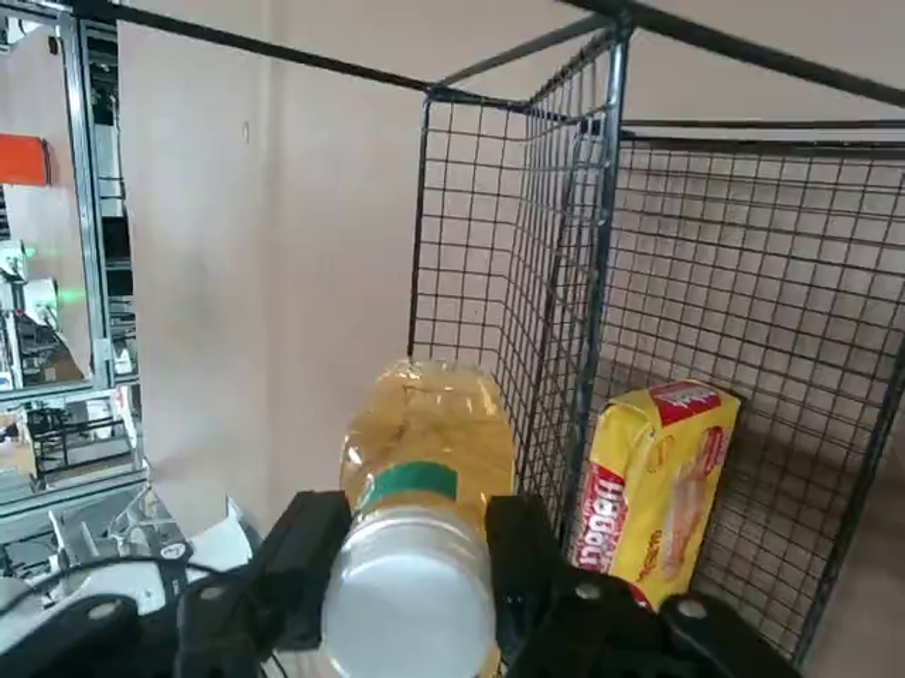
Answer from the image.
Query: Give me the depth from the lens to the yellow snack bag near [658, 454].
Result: 27.3 centimeters
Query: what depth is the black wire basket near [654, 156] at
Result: 34.2 centimeters
